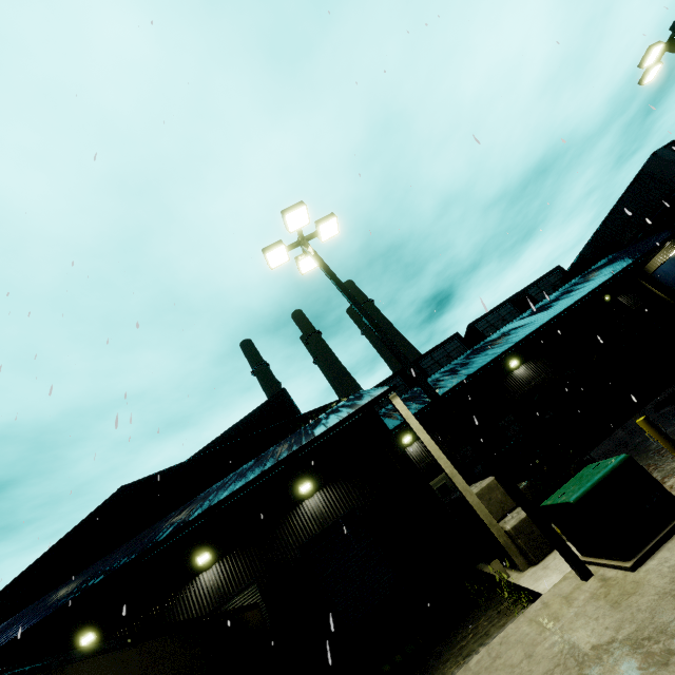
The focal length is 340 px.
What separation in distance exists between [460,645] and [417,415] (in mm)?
8819

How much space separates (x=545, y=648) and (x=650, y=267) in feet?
101

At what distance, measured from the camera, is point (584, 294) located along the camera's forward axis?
730 inches

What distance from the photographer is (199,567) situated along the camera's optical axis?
14227 mm

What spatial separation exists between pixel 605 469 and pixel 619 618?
2.18 m

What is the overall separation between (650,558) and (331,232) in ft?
31.8

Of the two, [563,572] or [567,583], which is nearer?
[567,583]

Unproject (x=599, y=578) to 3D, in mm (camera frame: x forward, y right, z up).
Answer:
(5352, 4156, -3821)

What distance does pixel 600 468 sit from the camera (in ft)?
19.4

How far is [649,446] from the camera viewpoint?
32.9 ft

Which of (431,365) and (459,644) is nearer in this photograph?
(459,644)

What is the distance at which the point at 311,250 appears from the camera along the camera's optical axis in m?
9.77

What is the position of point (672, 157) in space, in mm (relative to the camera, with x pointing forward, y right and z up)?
(21172, 21006, 11281)

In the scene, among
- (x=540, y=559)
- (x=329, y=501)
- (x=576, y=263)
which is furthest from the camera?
(x=576, y=263)

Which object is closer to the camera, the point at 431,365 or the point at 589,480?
the point at 589,480

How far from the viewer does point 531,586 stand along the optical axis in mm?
7355

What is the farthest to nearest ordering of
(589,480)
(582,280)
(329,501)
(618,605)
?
(582,280) > (329,501) > (589,480) > (618,605)

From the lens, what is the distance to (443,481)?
66.8ft

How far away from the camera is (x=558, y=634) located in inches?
189

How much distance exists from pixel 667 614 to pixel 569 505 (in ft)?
5.97

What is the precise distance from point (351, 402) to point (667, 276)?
88.4ft

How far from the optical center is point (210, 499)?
1141 cm

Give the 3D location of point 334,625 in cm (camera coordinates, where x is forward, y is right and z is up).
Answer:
(1280, -10, -1094)
